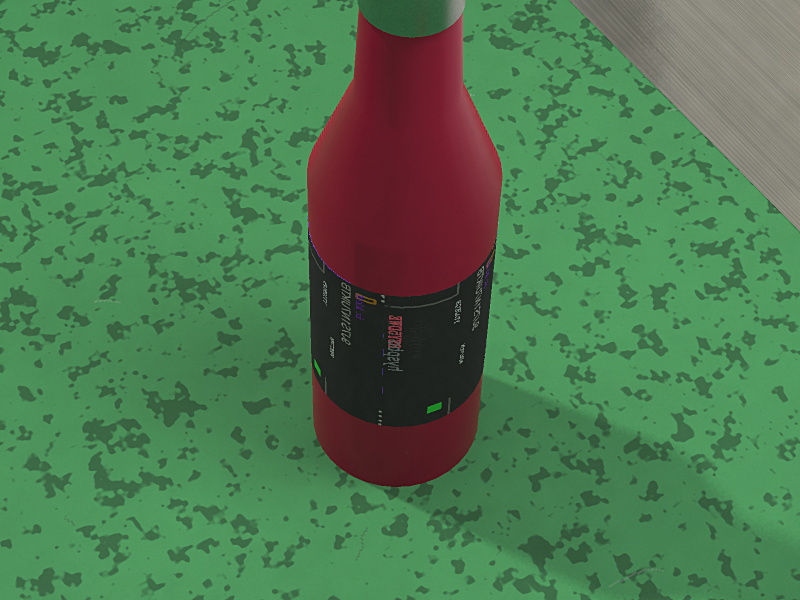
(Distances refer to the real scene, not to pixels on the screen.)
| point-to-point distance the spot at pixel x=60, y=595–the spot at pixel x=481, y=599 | 0.143 meters. |
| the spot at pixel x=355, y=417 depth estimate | 0.672 meters. |
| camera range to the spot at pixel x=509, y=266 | 0.761 meters. |
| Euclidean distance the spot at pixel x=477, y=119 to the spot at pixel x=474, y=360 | 0.104 meters. |
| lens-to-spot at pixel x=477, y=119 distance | 0.588 meters. |
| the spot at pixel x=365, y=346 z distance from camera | 0.635 meters. |
